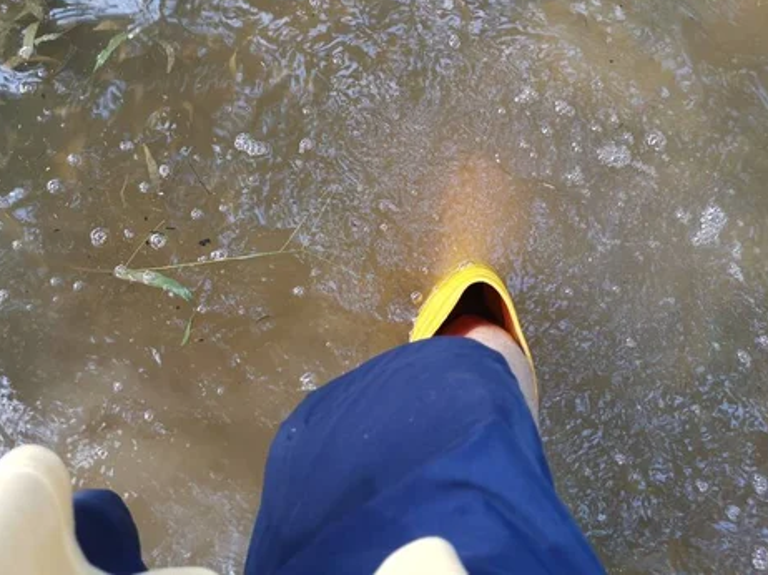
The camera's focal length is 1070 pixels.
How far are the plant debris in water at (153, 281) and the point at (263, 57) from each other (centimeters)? About 24.4 centimeters
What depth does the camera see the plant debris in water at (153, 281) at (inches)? About 40.7 inches
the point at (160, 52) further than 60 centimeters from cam Yes
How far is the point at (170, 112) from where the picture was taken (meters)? About 1.052 meters
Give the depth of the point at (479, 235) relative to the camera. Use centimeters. About 102.5 centimeters
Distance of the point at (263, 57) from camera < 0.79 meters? No
